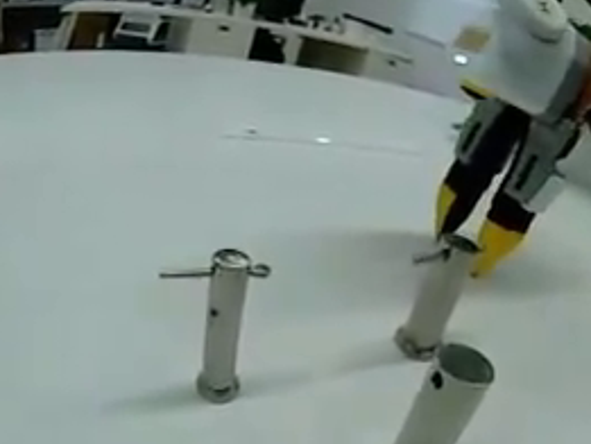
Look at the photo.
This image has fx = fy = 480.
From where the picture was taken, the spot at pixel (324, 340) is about 0.236 meters away.
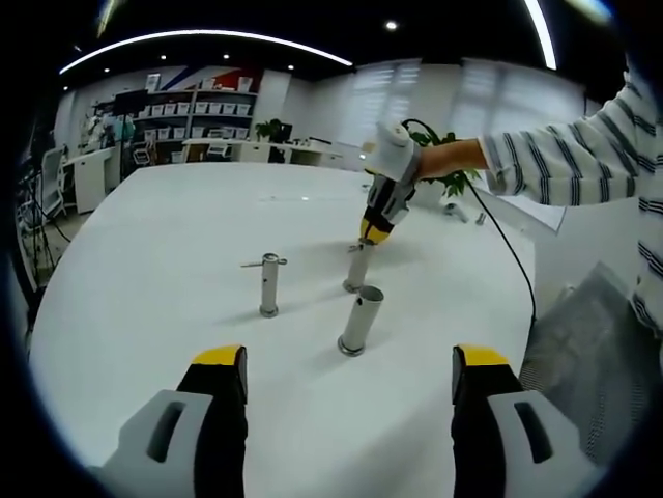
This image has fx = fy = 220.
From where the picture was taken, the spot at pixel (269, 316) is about 0.196 meters away.
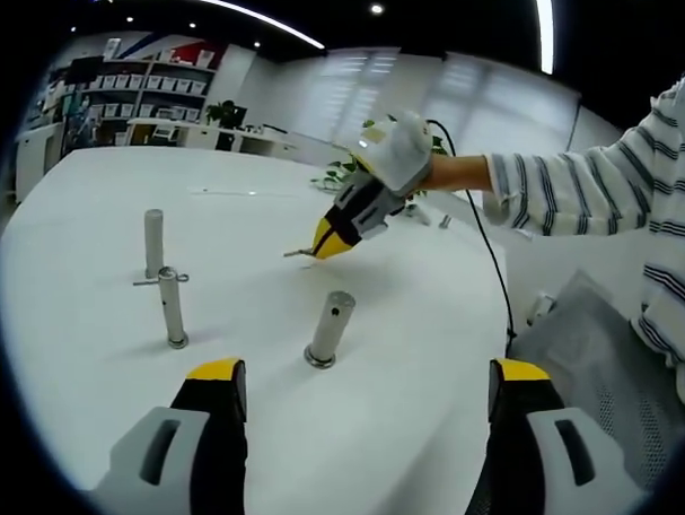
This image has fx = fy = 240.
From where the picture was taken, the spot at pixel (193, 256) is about 0.239 meters away.
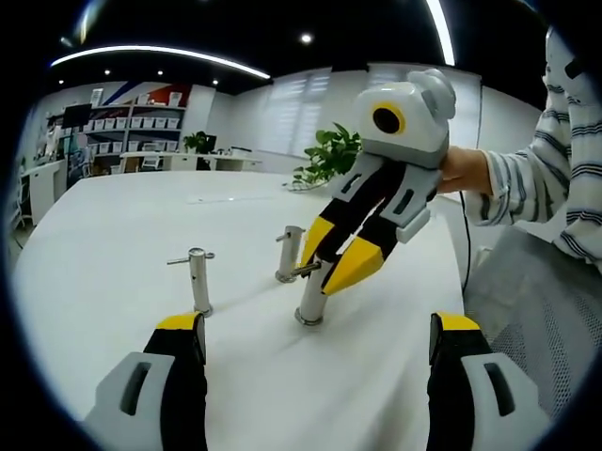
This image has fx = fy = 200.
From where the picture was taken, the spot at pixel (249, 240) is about 0.313 meters away.
